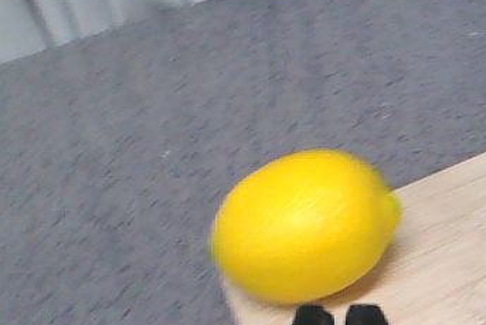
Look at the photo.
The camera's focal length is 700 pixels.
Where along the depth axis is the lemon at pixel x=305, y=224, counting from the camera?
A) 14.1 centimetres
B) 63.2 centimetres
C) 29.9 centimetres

C) 29.9 centimetres

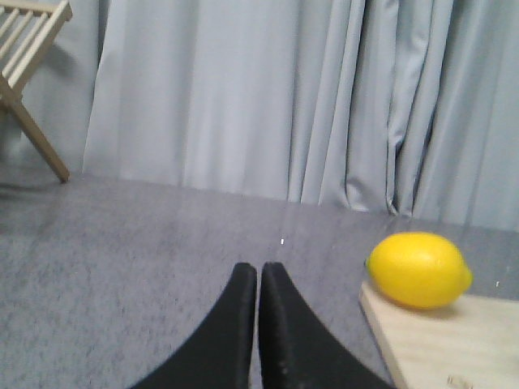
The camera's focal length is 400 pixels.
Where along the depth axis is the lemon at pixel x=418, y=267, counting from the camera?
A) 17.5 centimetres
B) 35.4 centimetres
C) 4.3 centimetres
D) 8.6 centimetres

B) 35.4 centimetres

